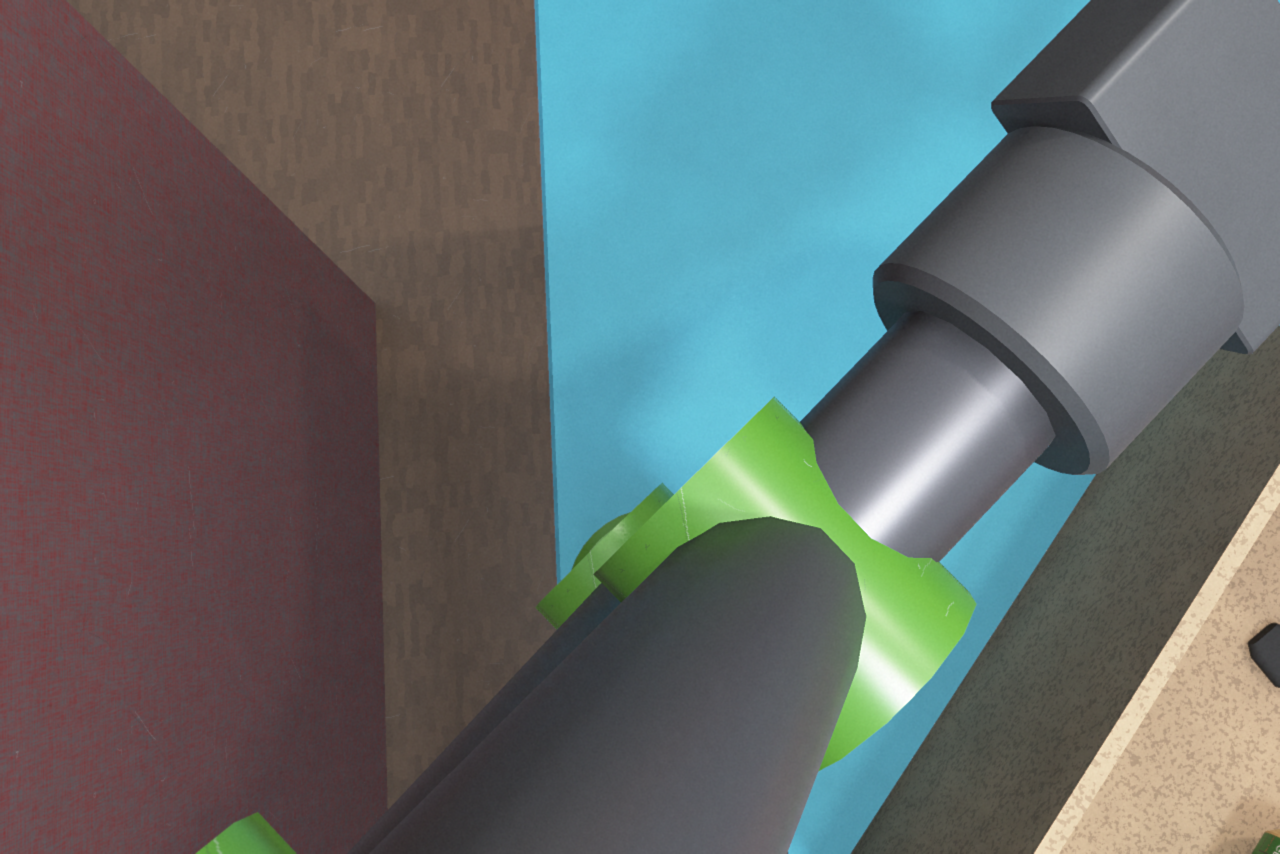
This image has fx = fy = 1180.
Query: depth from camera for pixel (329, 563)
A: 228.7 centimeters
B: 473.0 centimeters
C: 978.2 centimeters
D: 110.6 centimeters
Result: D
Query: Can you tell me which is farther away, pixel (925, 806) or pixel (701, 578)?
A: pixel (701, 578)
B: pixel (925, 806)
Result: B
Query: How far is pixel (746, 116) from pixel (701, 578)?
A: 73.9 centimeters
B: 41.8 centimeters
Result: B
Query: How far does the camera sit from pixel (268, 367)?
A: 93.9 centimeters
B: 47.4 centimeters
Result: A
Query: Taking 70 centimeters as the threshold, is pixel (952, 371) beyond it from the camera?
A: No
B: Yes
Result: A
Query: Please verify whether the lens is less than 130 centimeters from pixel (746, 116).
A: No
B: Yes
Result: B
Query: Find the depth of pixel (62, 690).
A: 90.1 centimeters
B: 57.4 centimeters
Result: B
